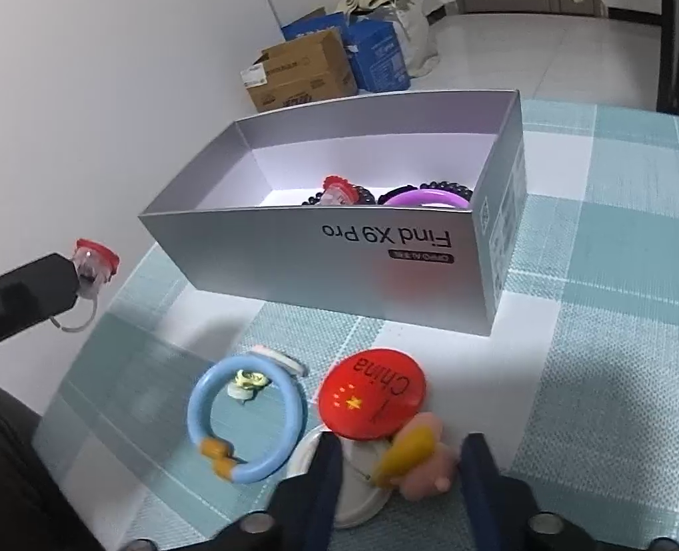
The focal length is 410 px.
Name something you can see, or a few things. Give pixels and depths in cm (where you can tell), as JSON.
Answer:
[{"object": "box", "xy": [327, 255], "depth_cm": 15.8}, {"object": "red China badge", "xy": [372, 396], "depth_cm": 14.5}, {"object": "blue ring bracelet", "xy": [247, 422]}]

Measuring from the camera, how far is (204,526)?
0.138 meters

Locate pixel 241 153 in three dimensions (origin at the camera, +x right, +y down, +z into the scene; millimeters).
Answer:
(-67, -83, 266)

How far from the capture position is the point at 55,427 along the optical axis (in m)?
0.220

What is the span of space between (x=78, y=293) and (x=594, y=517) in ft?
0.587

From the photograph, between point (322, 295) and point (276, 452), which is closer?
point (276, 452)

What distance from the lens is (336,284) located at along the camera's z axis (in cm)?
17.2

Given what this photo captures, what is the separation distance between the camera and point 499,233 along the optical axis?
14.8 cm

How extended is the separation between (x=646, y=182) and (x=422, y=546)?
0.702 ft

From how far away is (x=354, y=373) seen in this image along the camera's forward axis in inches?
6.11

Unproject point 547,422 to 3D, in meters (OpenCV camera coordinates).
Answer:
(0.070, 0.049, 0.119)

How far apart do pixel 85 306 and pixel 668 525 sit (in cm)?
109.0

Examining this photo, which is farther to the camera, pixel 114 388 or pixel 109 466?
pixel 114 388

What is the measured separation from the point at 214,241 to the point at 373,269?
0.082m

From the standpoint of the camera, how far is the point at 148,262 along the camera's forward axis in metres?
0.296

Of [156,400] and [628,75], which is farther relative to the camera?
[628,75]

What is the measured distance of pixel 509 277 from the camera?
6.63 inches

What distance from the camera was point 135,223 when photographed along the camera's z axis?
97.5cm
